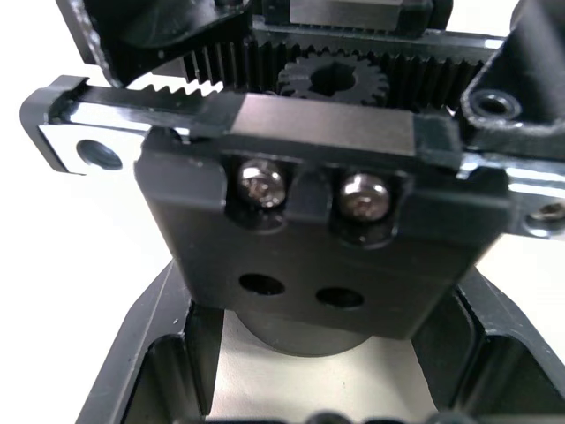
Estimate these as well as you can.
**Question:** For the spot at pixel (41, 139) and the spot at pixel (230, 351), which is farther from the camera?
**Answer:** Between the spot at pixel (230, 351) and the spot at pixel (41, 139), the one that lies farther from the camera is the spot at pixel (230, 351).

**Question:** For this image, determine the depth of the spot at pixel (482, 347).
**Answer:** Measured from the camera, the spot at pixel (482, 347) is 61 mm away.

**Question:** i need the depth for the spot at pixel (234, 379)
**Answer:** The camera's distance to the spot at pixel (234, 379) comes out to 90 mm.

**Question:** Give an estimate of the distance between the spot at pixel (234, 379) and the spot at pixel (172, 305).
**Answer:** Measured in 3D, the distance from the spot at pixel (234, 379) to the spot at pixel (172, 305) is 37 mm.

**Question:** How far away from the viewer does the spot at pixel (255, 279) sit?
**Answer:** Looking through the camera, the spot at pixel (255, 279) is about 57 mm away.

**Question:** Need depth of the spot at pixel (172, 305) from the camera.
**Answer:** From where the picture was taken, the spot at pixel (172, 305) is about 66 mm away.

